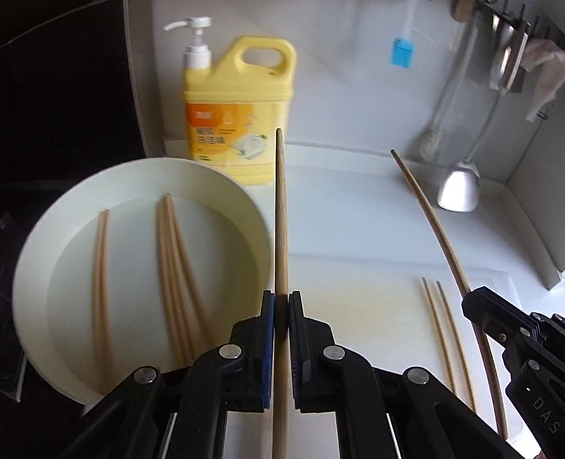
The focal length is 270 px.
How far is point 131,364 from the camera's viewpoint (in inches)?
8.00

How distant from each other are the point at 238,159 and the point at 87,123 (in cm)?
24.0

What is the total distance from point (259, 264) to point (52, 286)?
257 millimetres

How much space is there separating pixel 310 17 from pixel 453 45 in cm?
22.6

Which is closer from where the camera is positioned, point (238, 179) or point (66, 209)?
point (66, 209)

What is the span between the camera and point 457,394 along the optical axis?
215mm

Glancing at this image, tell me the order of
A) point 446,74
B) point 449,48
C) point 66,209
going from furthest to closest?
1. point 446,74
2. point 449,48
3. point 66,209

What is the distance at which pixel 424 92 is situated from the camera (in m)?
0.359

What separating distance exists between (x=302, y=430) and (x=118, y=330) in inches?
7.86

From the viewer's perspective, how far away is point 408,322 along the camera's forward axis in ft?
0.899

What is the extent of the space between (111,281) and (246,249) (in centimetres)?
16.1

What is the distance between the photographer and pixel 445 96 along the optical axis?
35.7 cm

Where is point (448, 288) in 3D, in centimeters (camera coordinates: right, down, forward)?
(22.1, 7.8, 30.8)

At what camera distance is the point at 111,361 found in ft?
0.658

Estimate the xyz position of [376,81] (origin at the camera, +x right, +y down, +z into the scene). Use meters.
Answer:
(0.143, -0.226, 0.356)

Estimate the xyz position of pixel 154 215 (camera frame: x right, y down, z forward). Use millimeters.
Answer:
(-164, -18, 321)

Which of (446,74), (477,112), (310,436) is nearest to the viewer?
(310,436)

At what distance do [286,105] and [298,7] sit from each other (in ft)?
0.485

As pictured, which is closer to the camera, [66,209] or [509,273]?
[66,209]

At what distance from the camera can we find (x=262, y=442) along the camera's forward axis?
18.8 centimetres

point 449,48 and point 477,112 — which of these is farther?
point 477,112

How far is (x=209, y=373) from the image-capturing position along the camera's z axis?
6.7 centimetres

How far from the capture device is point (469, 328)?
27.1 centimetres
